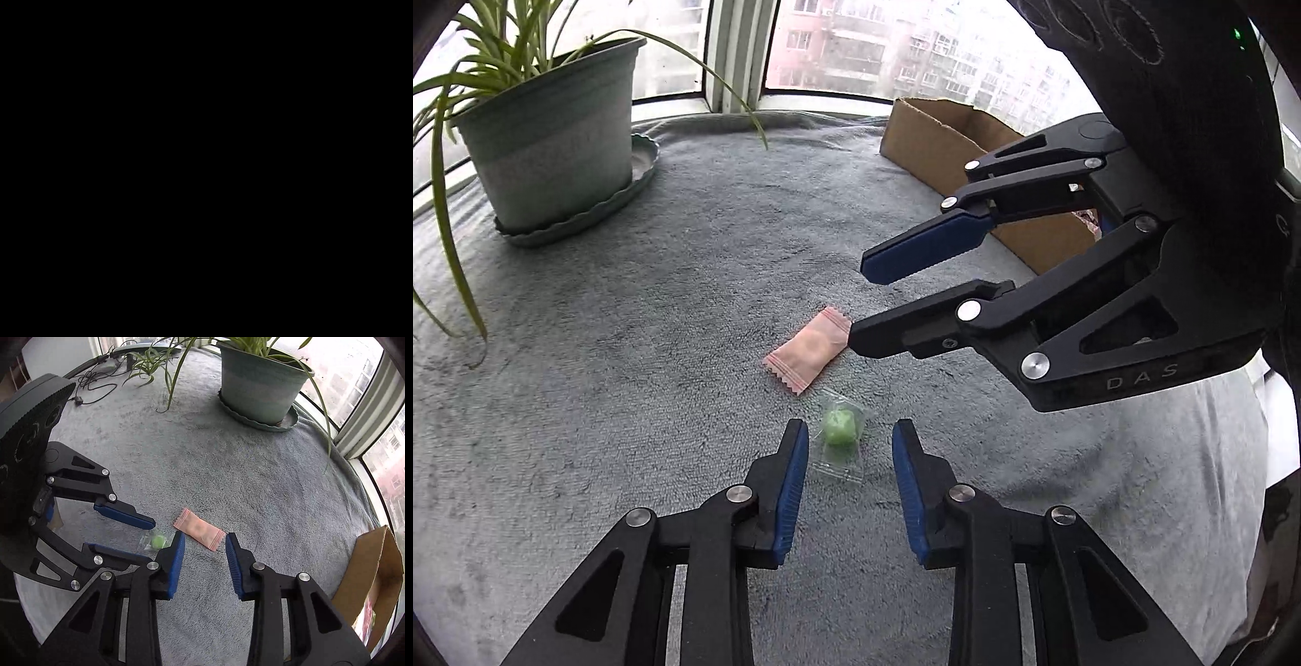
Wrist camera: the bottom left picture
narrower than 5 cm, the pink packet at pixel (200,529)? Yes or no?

yes

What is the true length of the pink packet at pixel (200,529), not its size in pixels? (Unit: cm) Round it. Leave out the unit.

5

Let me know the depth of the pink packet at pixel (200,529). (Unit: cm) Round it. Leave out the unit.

15

